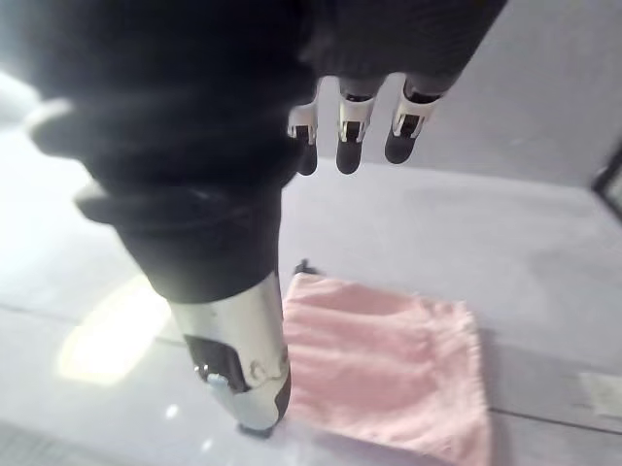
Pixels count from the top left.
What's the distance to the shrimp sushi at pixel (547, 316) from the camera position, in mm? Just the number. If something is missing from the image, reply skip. skip
Estimate the distance between the camera and the point at (202, 156). Answer in mm. Just the number. 45
is there a pink towel here Yes.
